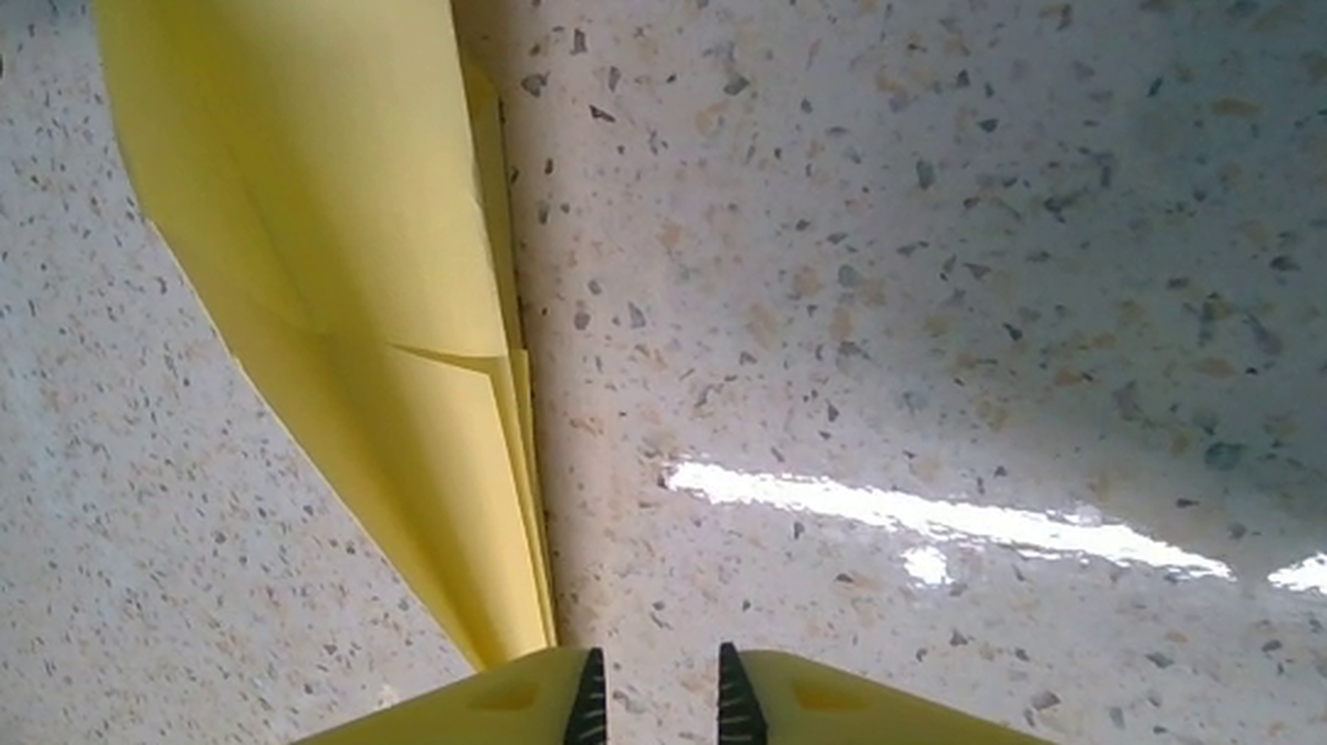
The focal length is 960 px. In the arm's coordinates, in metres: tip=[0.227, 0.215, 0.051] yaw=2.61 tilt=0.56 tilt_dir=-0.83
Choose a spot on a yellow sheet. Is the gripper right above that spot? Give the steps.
Yellow sheet: pixel (311, 140)
Spot straight below the gripper: (835, 506)
Gap right in the picture ≈ -0.089 m
Gap up in the picture ≈ 0.046 m
Picture right, in the arm's axes = (cos(yaw), sin(yaw)) = (cos(2.61), sin(2.61)) = (-0.862, 0.507)
Picture up, in the arm's axes = (-sin(yaw), cos(yaw)) = (-0.507, -0.862)
Move = gap right × picture right + gap up × picture up = -0.089 × (-0.862, 0.507) + 0.046 × (-0.507, -0.862) = (0.053, -0.085) m
Goal = tip + move = (0.227, 0.215) + (0.053, -0.085) = (0.280, 0.130) m
Length of the move = √(0.053² + (-0.085)²) = 0.100 m
Lined up (within 0.02 m)? 0.100 ≥ 0.02, so no
